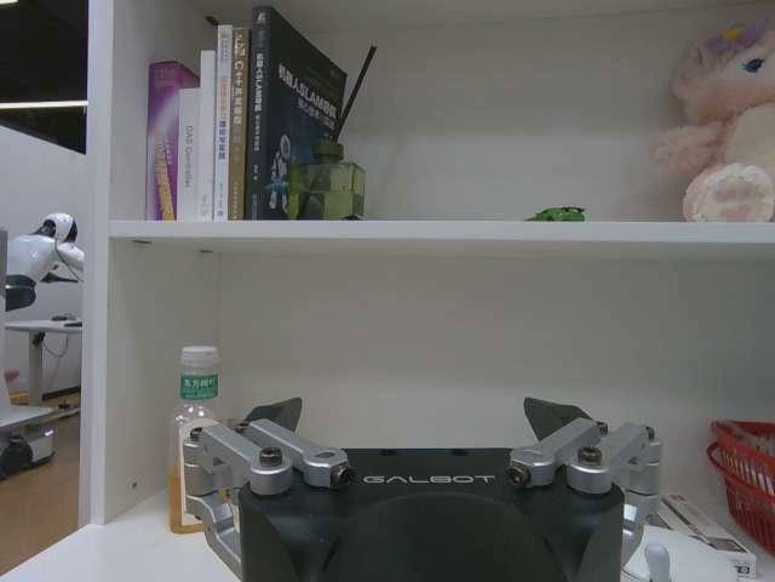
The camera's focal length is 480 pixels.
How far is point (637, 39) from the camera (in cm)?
64.9
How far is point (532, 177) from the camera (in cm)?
67.7
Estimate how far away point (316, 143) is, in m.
0.606
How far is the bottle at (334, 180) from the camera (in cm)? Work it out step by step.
Physical size ≈ 9.4 cm
Edges: (290, 180), (363, 180)
Size in pixels = 363 - 290 = 73 px
Depth = focal length × physical size / size in pixels = 480 × 9.4 / 73 = 61.8 cm
